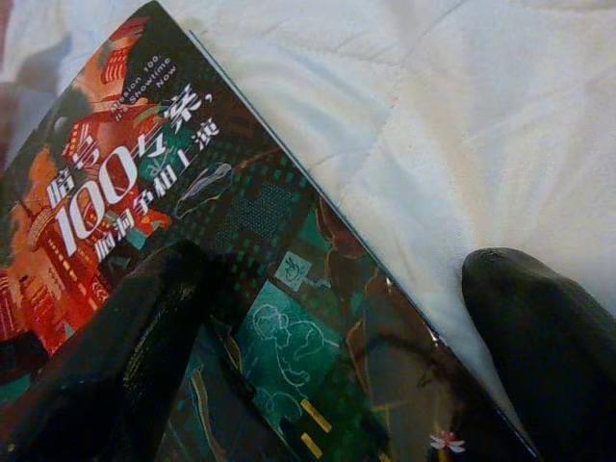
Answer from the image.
**What is the distance between the spot at pixel x=243, y=136 and the spot at pixel x=94, y=188, measured point to point (mm)? No need to be exact. Number only.**
60

**Checking: how far is the spot at pixel x=94, y=188 from my camera right now (mm)? No need to be exact. Number only.**
135

**Quick one: depth of the spot at pixel x=412, y=360 (mm)? No need to be exact. Number only.**
84

**Which one's further back, the spot at pixel x=381, y=202 or the spot at pixel x=147, y=161?**
spot at pixel x=147, y=161

**Let me know the depth of the spot at pixel x=243, y=136. I need it in mm. No need to be exact. Number only.**
115

